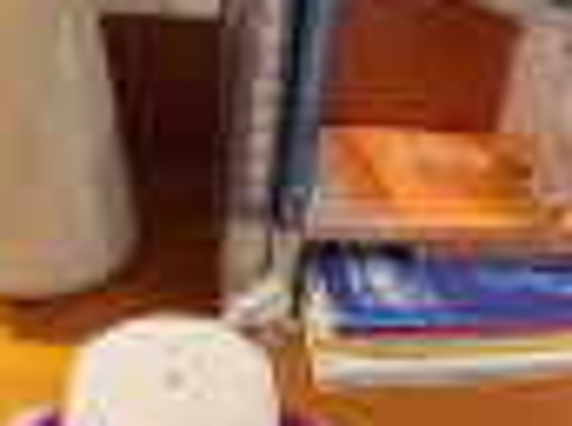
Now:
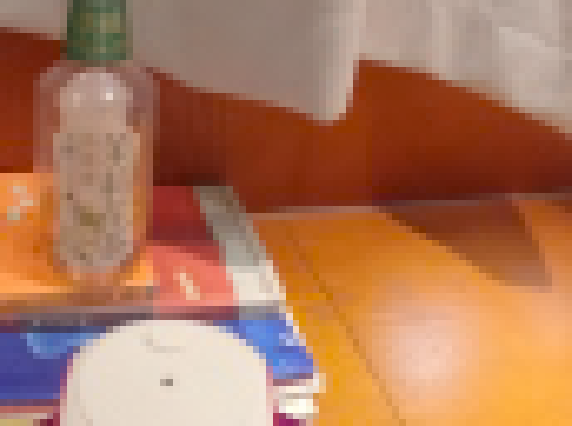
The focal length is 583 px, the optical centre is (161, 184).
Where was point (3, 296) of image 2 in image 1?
[469, 227]
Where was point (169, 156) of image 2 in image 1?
hidden
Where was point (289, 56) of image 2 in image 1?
out of view
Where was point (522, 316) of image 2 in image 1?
out of view
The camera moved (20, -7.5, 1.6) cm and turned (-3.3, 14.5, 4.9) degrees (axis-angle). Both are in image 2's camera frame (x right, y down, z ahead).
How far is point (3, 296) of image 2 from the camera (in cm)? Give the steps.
Same point in image 1: (469, 227)
Lens distortion: too large to triangulate
Depth ≈ 34.2 cm
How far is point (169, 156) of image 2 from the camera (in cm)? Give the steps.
Same point in image 1: hidden, so can't triangulate
Depth ≈ 49.0 cm
